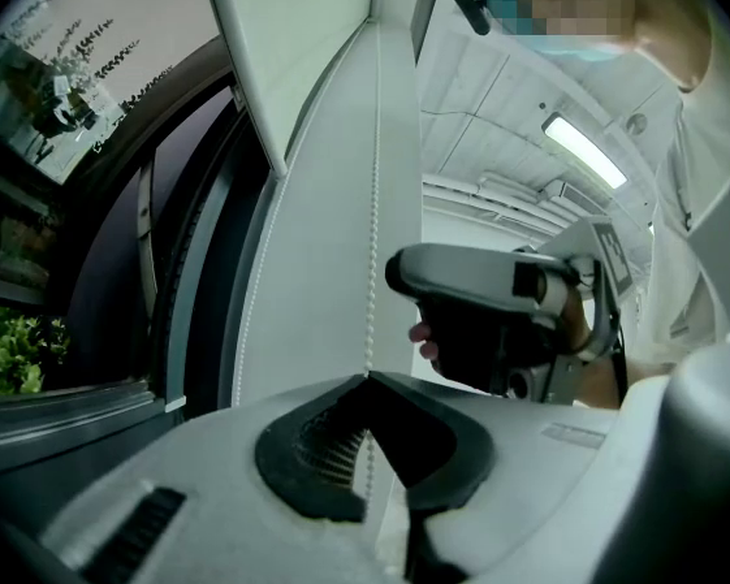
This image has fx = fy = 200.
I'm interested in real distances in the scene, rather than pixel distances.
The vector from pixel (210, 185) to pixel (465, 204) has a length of 215.4 centimeters.
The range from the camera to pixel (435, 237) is 187.2 centimeters.
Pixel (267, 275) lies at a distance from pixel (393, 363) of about 20.0 centimeters.
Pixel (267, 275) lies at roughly 24.3 centimeters from the camera.
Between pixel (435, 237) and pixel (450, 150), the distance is 85.1 centimeters.
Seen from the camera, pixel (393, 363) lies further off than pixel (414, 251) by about 13.0 centimeters.
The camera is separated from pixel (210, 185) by 17.2 centimeters.
